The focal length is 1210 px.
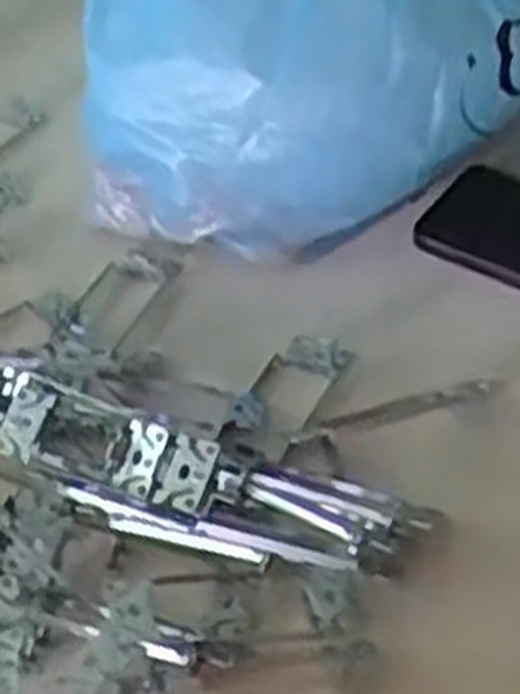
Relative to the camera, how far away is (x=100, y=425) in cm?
58.4

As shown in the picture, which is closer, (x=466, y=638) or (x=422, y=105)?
(x=466, y=638)

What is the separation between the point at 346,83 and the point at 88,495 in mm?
248

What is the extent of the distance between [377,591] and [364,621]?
1.4 centimetres

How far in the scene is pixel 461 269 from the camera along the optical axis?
2.161 ft

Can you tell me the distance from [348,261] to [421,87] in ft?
0.319

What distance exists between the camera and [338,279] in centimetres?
65.5

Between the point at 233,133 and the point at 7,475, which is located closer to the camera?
the point at 7,475

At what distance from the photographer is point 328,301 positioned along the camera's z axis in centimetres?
65.9

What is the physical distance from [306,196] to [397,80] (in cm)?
7.5

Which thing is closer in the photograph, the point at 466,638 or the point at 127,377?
the point at 466,638

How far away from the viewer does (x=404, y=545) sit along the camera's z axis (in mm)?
519

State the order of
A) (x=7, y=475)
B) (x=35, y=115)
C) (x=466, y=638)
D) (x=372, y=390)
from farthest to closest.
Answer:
(x=35, y=115), (x=372, y=390), (x=7, y=475), (x=466, y=638)

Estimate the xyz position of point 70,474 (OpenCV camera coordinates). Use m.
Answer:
(-0.087, 0.059, 0.554)

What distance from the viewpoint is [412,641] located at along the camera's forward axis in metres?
0.497

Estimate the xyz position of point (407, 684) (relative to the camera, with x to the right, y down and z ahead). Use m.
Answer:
(0.060, 0.137, 0.486)

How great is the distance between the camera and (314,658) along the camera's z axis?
0.494 metres

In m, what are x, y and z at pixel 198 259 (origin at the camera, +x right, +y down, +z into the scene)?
(-0.034, -0.048, 0.675)

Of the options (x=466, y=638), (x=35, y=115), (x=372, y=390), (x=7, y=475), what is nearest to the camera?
(x=466, y=638)

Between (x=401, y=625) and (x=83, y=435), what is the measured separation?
182mm

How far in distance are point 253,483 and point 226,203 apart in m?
0.181

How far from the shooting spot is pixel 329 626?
0.500 metres

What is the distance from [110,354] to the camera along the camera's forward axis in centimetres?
61.8
